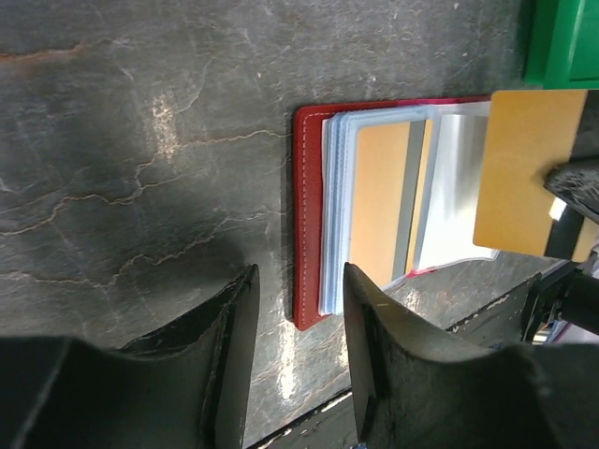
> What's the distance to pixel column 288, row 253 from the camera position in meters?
About 0.163 m
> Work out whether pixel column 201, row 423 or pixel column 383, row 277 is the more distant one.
Pixel column 383, row 277
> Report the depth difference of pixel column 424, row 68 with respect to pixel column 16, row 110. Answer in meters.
About 0.088 m
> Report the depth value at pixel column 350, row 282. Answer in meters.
About 0.124 m
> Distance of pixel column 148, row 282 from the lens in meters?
About 0.127 m
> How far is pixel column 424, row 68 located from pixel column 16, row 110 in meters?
About 0.165 m
